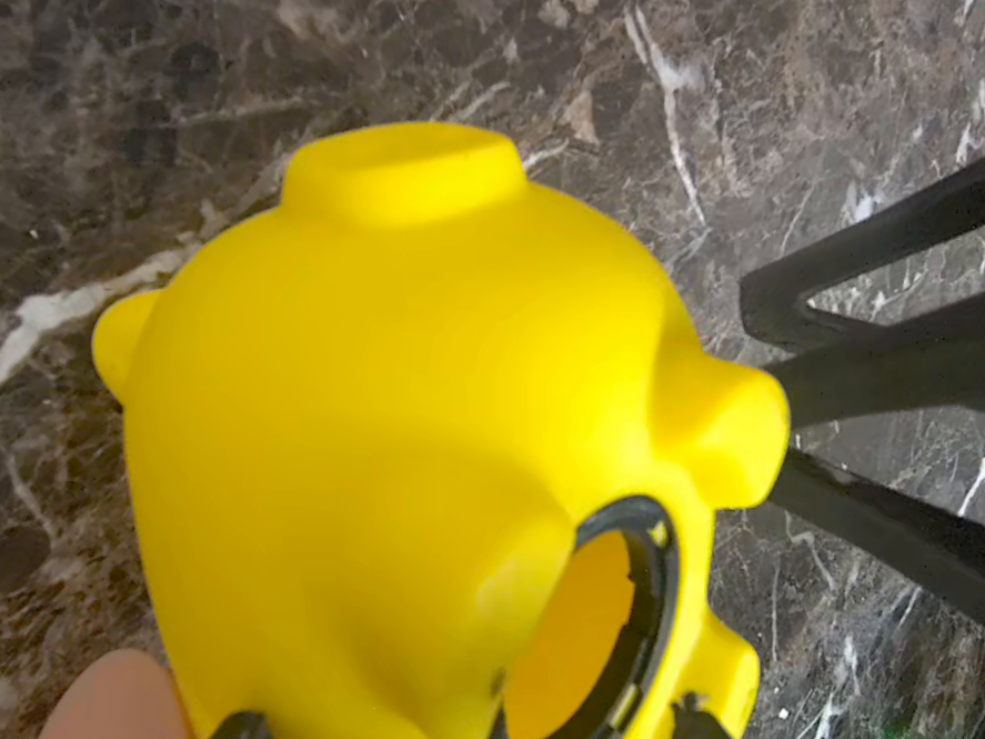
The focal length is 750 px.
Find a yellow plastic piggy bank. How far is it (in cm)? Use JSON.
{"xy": [444, 442], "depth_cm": 8.6}
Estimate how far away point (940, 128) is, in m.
0.337
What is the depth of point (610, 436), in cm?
9.7
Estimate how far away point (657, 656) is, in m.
0.115
